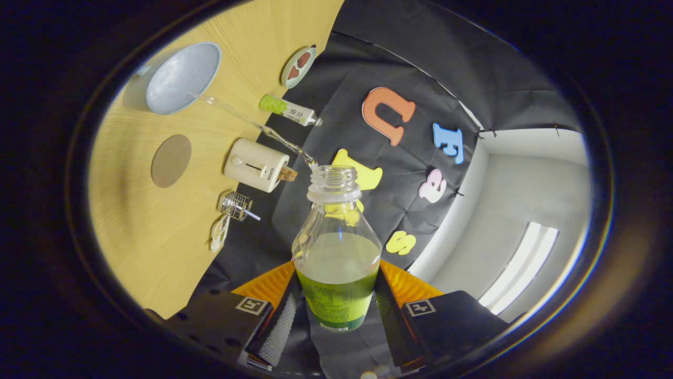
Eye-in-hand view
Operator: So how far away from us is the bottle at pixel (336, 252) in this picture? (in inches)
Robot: Approximately 3.7in.
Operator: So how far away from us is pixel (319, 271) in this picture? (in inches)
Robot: Approximately 3.7in.
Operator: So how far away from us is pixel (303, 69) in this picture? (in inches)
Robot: Approximately 19.0in.
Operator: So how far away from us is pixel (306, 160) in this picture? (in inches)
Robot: Approximately 28.3in.
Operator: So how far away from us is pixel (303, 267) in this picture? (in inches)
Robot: Approximately 3.9in.
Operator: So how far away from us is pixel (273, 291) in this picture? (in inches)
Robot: Approximately 3.3in.
